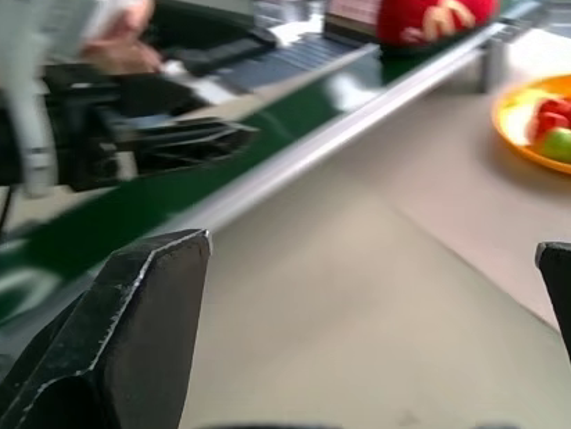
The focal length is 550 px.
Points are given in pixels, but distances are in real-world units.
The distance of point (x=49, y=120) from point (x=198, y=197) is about 10 centimetres.
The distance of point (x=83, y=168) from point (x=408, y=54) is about 34 centimetres.
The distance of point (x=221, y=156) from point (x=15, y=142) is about 10 centimetres.
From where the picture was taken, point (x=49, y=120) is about 27 centimetres away.
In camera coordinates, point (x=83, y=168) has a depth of 28 centimetres.
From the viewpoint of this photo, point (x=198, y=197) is 34 centimetres away.
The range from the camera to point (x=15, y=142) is 26 centimetres.
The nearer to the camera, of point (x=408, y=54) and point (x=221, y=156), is point (x=221, y=156).
